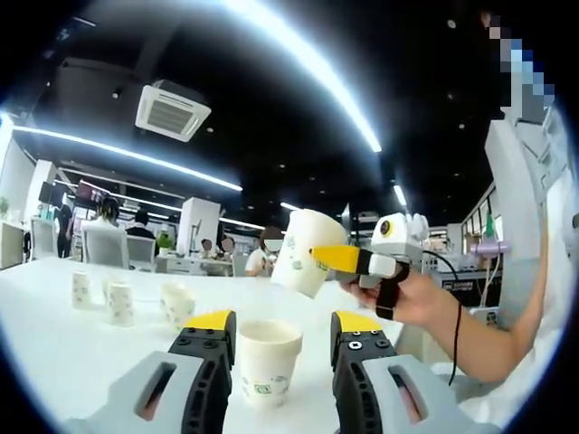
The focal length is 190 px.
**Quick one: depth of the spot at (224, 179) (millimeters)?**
Its depth is about 3956mm.

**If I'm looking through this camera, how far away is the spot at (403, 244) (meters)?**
I'd say 0.224m.

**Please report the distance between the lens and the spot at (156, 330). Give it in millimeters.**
Roughly 275mm from the viewpoint.

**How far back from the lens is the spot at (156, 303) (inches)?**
16.8in or so.

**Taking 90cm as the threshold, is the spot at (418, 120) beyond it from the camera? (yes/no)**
Yes.

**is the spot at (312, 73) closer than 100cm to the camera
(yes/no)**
No.

